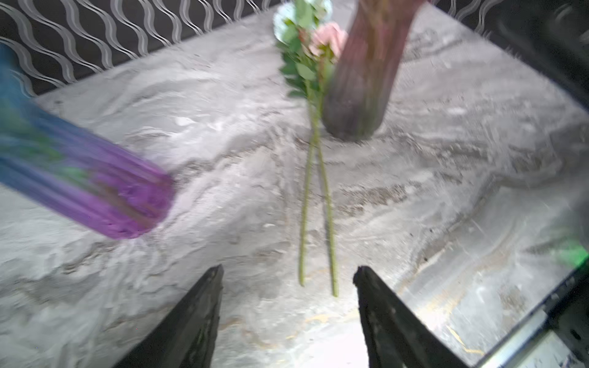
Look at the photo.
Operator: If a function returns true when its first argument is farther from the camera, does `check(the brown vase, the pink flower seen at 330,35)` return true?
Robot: no
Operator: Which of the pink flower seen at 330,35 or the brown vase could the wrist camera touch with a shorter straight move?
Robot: the brown vase
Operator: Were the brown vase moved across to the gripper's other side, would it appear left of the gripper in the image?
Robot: yes
